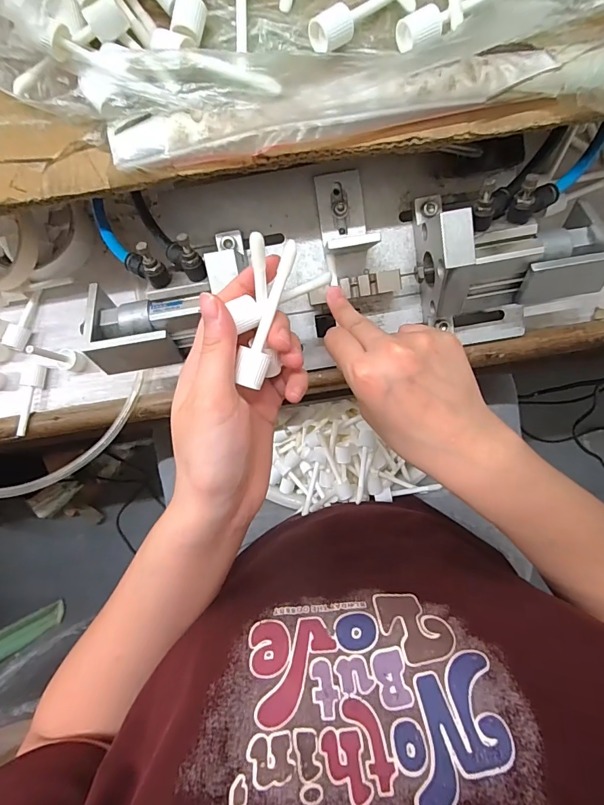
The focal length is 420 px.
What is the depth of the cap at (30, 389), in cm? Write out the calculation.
Endpoints: (35, 361), (23, 437)
Physical size ≈ 6.9 cm
Size in the image = sqrt((35 - 23)^2 + (437 - 361)^2) = 77 px
Distance from the camera = focal length * physical size / size in the image = 420 * 6.9 / 77 = 37.6 cm
